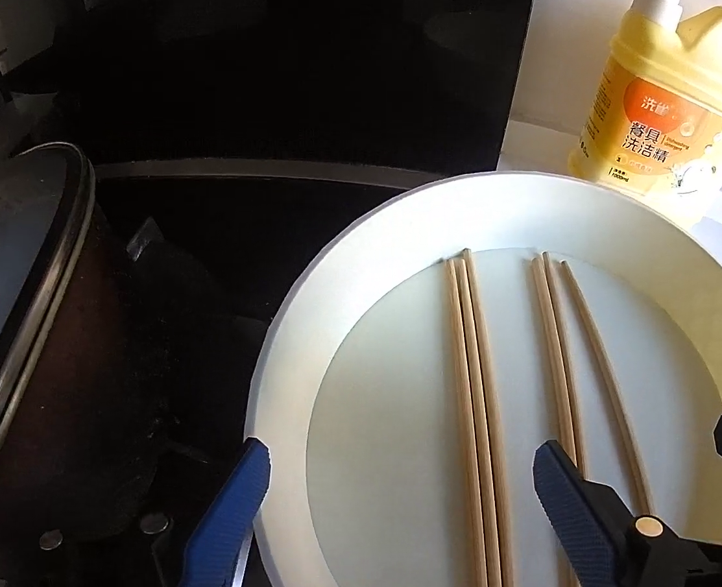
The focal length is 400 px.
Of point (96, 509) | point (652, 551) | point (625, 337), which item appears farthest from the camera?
point (625, 337)

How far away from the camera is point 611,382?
0.19m

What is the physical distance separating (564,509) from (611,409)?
0.13m

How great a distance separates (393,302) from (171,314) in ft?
0.41

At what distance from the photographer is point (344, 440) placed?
183 millimetres

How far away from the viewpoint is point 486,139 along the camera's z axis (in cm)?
27.9

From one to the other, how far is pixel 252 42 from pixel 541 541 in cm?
36.8

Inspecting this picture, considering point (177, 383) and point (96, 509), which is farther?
point (177, 383)

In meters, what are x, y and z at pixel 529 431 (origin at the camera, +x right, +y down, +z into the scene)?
(0.085, 0.069, 0.179)

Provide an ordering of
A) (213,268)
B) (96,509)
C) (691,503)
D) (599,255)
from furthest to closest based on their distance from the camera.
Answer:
(213,268) → (599,255) → (691,503) → (96,509)

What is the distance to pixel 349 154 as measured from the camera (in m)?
0.32

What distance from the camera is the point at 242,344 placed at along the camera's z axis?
20.5 cm

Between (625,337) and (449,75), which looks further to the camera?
(449,75)

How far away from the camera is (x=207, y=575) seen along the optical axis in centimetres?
6.7

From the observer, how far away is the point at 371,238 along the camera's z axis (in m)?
0.20

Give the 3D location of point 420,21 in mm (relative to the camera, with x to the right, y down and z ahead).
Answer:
(33, -181, 216)

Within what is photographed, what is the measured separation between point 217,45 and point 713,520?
1.554ft

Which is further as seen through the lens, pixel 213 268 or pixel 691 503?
pixel 213 268

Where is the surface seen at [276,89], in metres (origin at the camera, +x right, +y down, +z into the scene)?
(-0.070, -0.163, 0.285)

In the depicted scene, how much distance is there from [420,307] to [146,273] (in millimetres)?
170

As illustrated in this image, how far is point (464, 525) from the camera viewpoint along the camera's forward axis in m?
0.15

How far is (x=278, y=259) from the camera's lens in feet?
0.95

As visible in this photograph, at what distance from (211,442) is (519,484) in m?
0.15
